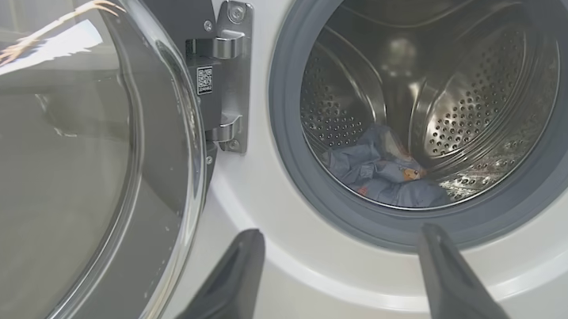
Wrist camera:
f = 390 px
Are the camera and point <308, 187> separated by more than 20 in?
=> no
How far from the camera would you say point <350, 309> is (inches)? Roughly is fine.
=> 17 in
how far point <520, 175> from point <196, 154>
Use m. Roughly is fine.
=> 0.35 m
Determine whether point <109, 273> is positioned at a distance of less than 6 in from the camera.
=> no
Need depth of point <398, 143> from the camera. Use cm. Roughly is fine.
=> 63 cm
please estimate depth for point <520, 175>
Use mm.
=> 385 mm
